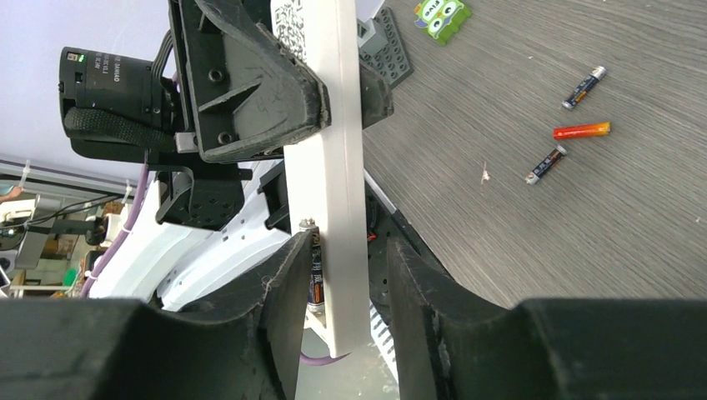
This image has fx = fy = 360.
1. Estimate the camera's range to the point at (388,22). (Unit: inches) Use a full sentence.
Looking through the camera, the point at (388,22) is about 20 inches away.
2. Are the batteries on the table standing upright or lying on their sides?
Lying on their sides
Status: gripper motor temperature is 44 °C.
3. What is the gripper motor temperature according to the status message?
The gripper motor temperature is 44 °C.
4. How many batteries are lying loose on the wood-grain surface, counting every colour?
Three
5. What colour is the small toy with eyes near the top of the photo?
Green
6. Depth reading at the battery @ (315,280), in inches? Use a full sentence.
Measured from the camera, the battery @ (315,280) is 6 inches away.
